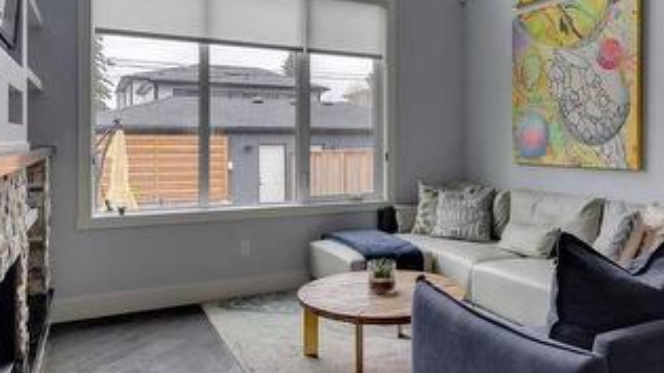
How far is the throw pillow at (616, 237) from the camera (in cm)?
309.2
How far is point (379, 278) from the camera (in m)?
2.835
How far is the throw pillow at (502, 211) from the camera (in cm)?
439.5
